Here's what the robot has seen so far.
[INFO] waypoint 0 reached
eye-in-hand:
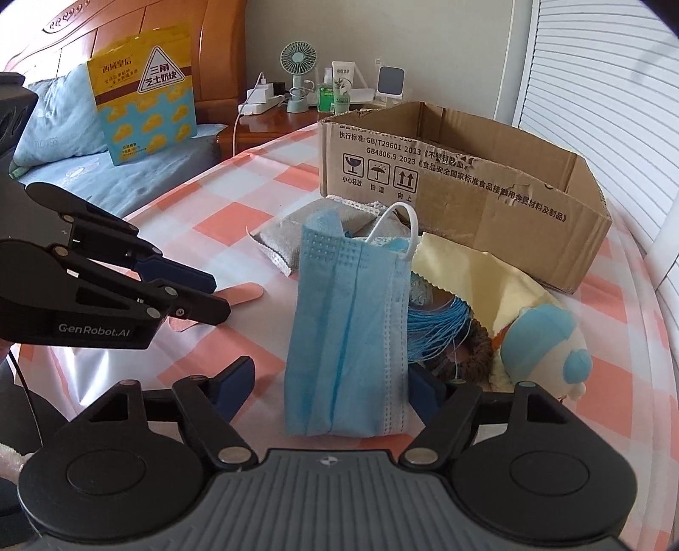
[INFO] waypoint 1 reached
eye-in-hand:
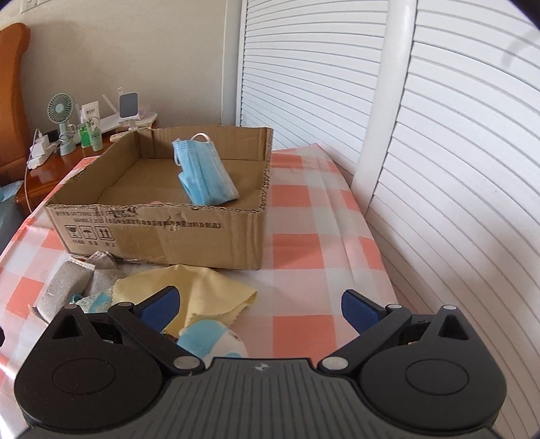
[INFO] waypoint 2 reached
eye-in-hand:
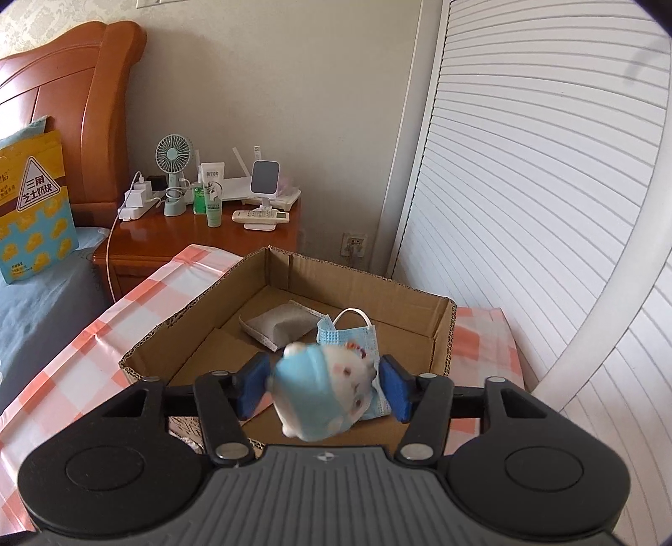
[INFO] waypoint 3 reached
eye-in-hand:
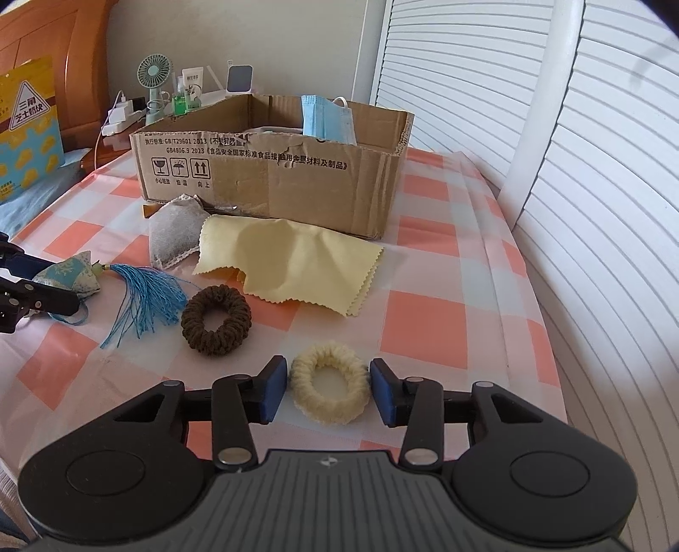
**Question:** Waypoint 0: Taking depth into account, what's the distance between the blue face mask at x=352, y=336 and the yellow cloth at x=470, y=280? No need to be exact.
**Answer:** about 104mm

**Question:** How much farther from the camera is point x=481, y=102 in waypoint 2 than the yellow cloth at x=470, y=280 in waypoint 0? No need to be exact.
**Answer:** 330mm

